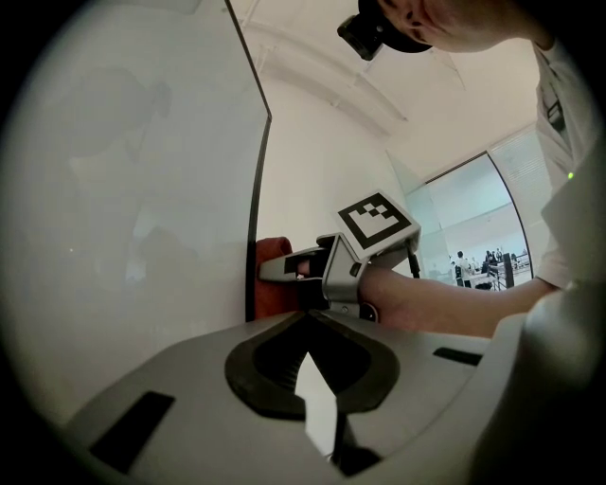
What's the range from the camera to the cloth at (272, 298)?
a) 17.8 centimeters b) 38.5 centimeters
a
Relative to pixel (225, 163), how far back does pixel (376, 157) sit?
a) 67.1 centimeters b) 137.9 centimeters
b
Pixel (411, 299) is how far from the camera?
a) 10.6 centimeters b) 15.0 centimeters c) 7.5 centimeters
a
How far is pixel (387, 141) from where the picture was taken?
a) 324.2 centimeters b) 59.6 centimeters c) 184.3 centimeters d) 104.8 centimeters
c
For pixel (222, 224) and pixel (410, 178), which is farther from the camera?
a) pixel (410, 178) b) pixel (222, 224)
a
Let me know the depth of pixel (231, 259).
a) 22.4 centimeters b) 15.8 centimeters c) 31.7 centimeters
b
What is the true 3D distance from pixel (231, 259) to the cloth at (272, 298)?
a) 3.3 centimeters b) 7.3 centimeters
b
